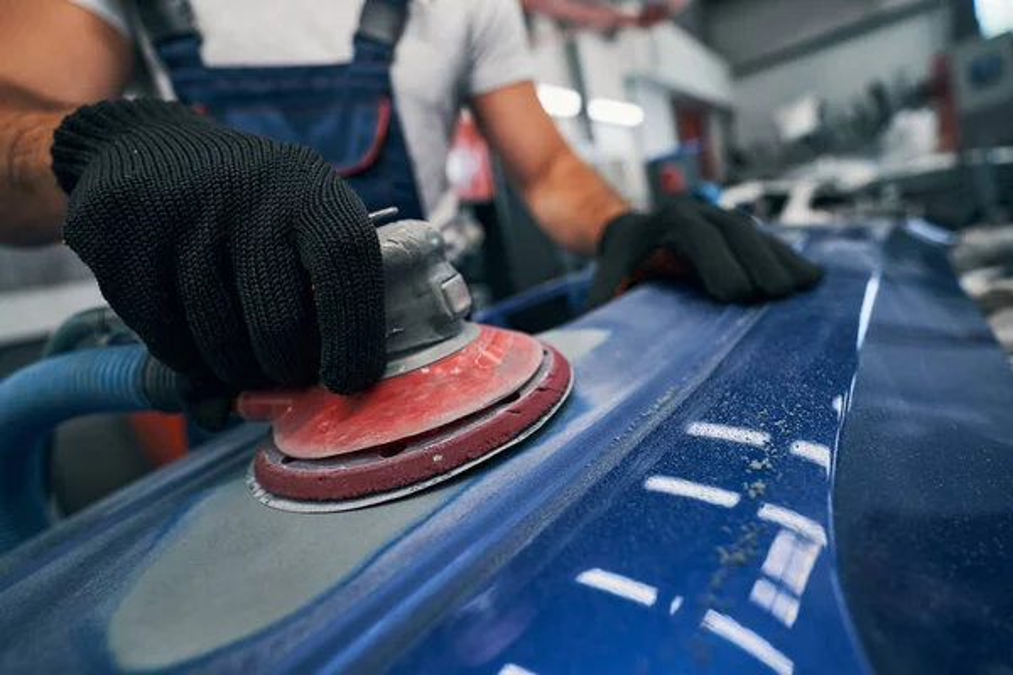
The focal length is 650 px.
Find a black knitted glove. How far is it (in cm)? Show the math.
Location: (225, 248)
Edges: (59, 127), (384, 367)
Size in pixels = sqrt((384 - 59)**2 + (367 - 127)**2) = 404 px
True size ~ 16.9 cm
Distance = focal length * true size / size in pixels = 650 * 16.9 / 404 = 27.2 cm
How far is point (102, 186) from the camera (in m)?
0.260
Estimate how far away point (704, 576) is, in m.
0.200
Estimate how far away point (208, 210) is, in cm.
26.8
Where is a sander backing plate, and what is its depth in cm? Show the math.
Location: (412, 453)
Edges: (264, 503), (571, 385)
Size in pixels = sqrt((571 - 264)**2 + (503 - 385)**2) = 329 px
True size ~ 14.1 cm
Distance = focal length * true size / size in pixels = 650 * 14.1 / 329 = 27.9 cm
